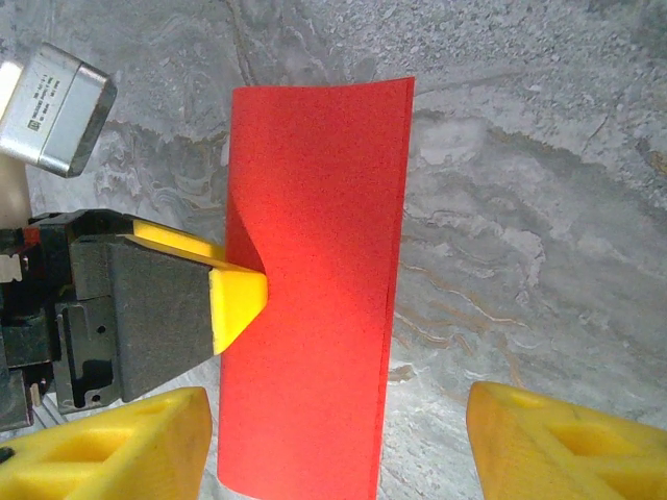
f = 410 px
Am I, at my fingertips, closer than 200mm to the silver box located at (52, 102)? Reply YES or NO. YES
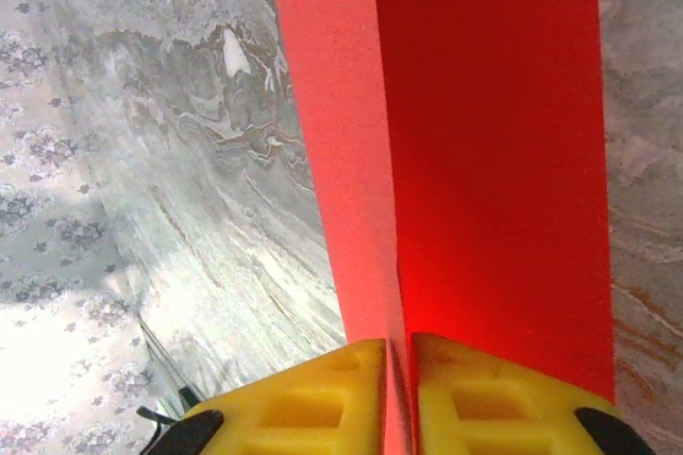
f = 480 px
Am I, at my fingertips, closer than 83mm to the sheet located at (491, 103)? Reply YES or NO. YES
